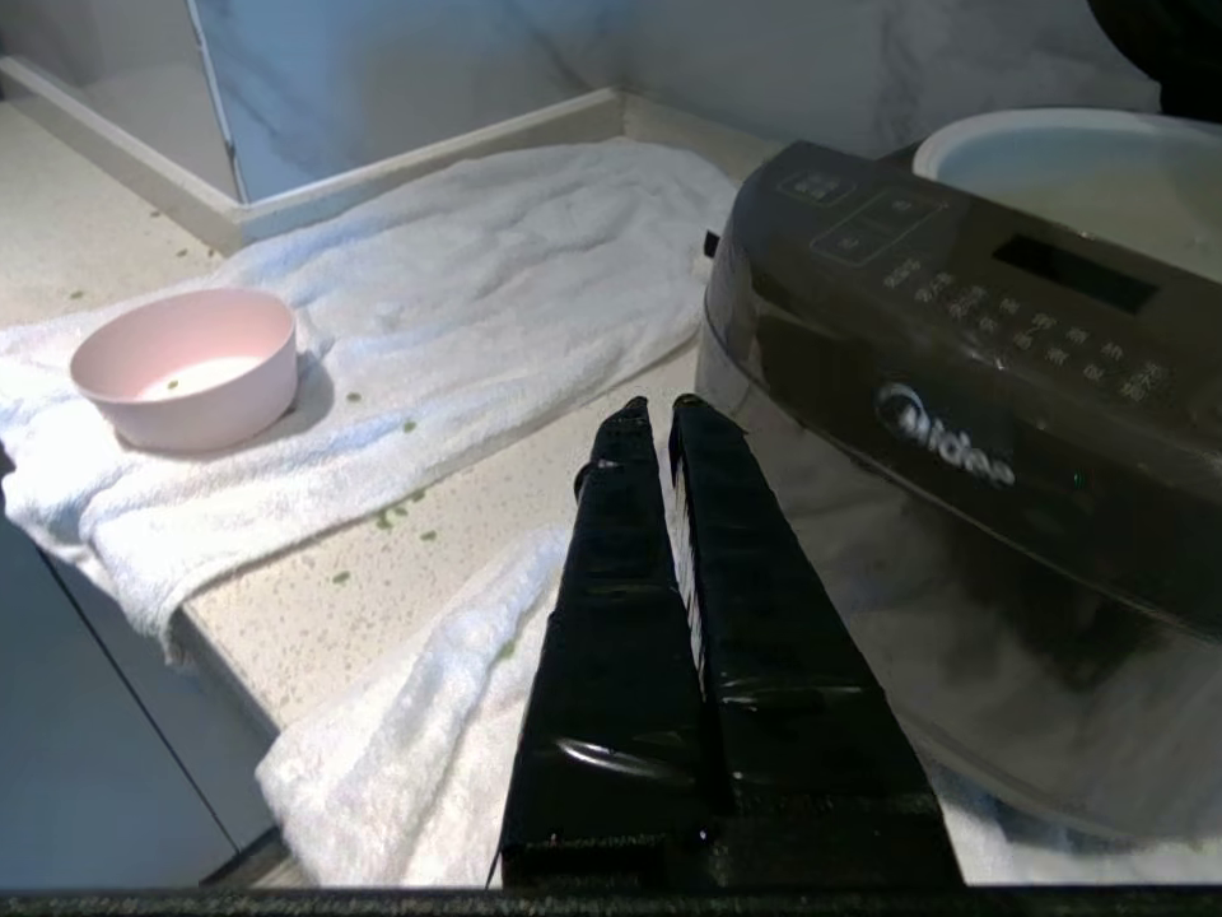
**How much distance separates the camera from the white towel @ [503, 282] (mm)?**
It's 597 mm away.

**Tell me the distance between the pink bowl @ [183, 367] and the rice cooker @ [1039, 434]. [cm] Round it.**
Approximately 48 cm.

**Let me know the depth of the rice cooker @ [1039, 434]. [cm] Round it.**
Depth: 19 cm.

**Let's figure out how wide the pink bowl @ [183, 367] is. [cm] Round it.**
Something like 12 cm.

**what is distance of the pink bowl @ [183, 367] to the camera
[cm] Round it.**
About 50 cm from the camera.

